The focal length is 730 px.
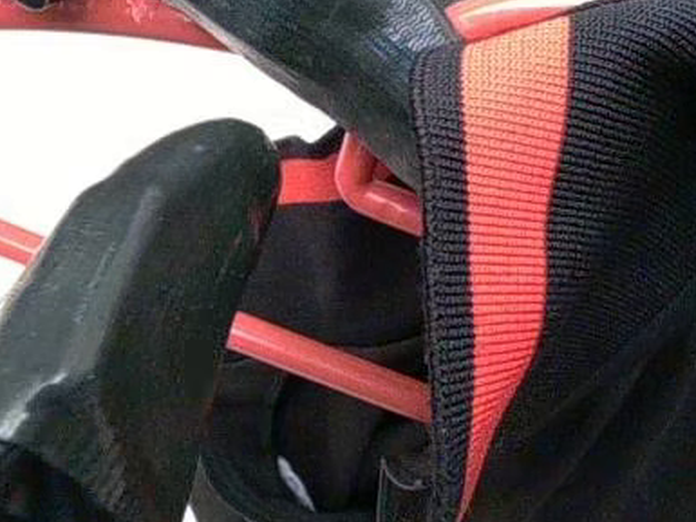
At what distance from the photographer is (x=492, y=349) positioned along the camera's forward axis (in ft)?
0.318

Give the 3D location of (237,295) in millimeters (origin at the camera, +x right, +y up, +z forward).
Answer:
(-12, -4, 85)

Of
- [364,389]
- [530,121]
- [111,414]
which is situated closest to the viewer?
[111,414]

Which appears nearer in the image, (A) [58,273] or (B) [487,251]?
(A) [58,273]

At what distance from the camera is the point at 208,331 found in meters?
0.077

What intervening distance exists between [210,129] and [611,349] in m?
0.066

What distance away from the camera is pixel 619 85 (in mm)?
92

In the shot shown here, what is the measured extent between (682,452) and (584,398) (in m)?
0.018

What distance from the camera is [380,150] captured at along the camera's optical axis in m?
0.102

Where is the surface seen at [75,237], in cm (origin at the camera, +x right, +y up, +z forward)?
(-2.5, 0.2, 6.9)

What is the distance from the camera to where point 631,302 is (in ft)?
0.340

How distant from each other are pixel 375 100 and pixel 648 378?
60 mm

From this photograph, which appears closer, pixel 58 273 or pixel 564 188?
pixel 58 273

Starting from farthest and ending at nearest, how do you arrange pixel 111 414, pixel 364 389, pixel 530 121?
pixel 364 389 > pixel 530 121 > pixel 111 414

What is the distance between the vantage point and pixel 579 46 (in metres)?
0.089

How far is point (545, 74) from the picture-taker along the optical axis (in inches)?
3.50

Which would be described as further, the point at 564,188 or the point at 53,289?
the point at 564,188

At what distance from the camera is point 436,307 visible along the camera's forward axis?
92 millimetres

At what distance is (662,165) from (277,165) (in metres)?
0.053

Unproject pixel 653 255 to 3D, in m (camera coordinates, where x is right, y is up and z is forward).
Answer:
(0.043, 0.001, 0.100)

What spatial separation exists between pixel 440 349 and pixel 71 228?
0.047 m

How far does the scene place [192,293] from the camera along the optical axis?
0.073m

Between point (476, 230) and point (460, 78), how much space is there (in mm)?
19
